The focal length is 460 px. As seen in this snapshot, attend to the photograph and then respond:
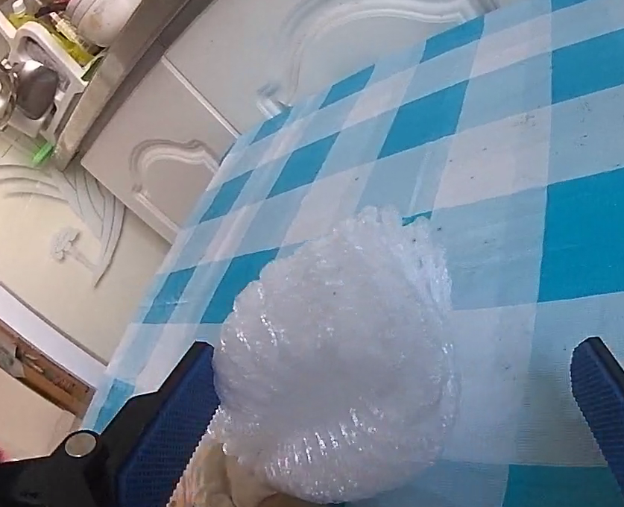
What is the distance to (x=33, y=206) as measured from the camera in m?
0.802

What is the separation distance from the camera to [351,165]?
295 mm

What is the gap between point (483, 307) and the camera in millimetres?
156

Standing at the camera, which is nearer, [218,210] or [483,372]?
[483,372]

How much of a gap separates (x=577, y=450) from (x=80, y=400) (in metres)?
3.033

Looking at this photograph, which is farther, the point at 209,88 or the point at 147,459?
the point at 209,88

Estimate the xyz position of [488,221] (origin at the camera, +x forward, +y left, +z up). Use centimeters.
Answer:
(18.0, -7.3, 1.3)

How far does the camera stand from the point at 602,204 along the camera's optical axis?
0.142m

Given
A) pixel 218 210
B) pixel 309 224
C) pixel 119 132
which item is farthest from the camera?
pixel 119 132

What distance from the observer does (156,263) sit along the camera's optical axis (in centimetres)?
97.0

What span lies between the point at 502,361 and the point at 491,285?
0.033 m

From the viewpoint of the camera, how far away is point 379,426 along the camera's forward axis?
0.119 m

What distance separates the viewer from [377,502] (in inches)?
5.40

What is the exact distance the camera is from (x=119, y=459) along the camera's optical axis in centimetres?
7.5

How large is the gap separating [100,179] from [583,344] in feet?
2.836

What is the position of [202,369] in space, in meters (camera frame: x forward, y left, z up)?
(0.112, 0.028, -0.029)

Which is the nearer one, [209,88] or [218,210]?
[218,210]

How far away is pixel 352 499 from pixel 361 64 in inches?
15.05

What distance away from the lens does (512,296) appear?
0.150 meters

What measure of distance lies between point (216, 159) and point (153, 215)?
27.6 cm

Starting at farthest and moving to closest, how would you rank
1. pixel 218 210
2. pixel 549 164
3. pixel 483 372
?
1. pixel 218 210
2. pixel 549 164
3. pixel 483 372

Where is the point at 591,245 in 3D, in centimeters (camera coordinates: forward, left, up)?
(13.7, -9.5, 0.2)

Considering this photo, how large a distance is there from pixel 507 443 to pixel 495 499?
18mm
